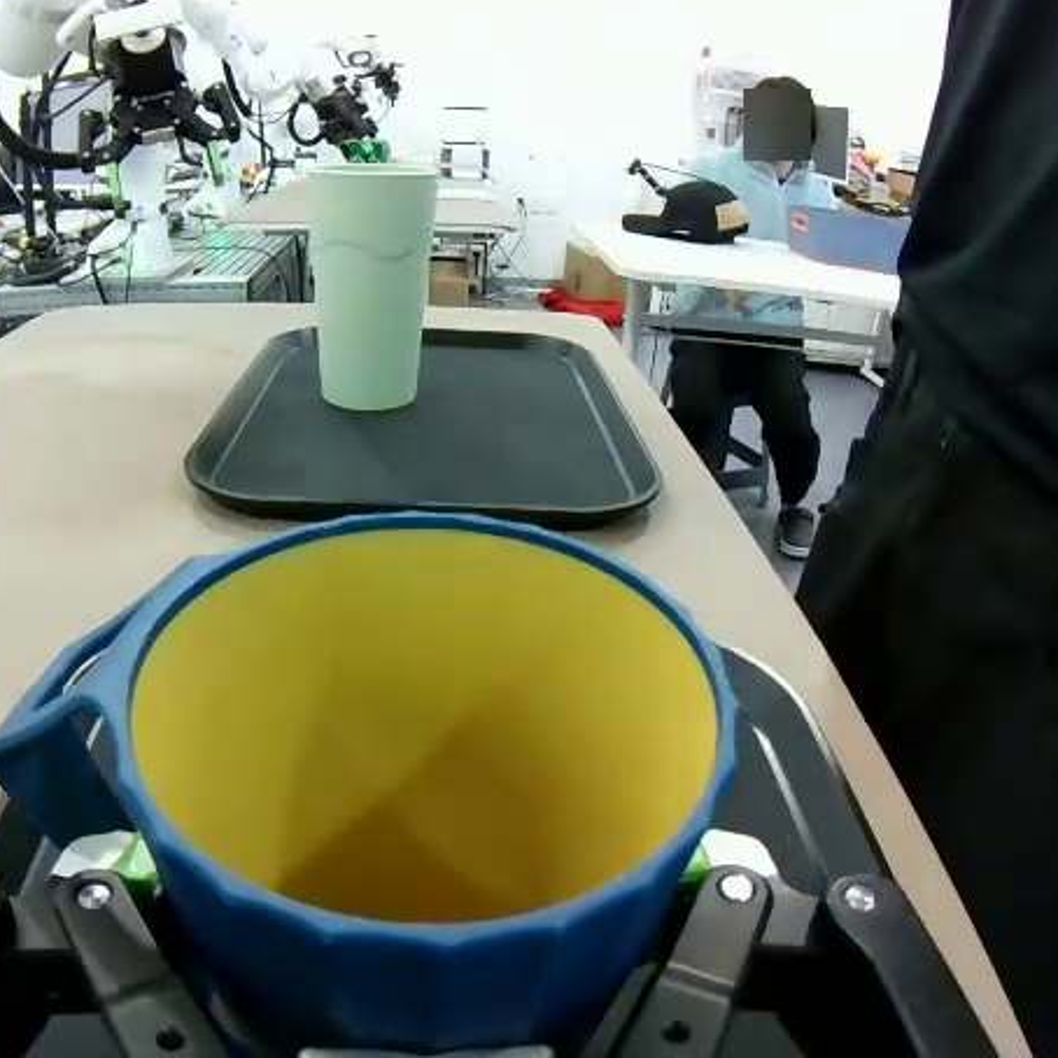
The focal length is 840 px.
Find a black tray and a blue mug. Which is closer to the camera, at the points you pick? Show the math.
Black tray: pixel (518, 429), depth: about 54.6 cm
Blue mug: pixel (425, 744), depth: about 14.4 cm
Depths: 14.4 < 54.6
Answer: blue mug
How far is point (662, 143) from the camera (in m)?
4.547
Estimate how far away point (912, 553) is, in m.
0.388
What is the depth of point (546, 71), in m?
4.244
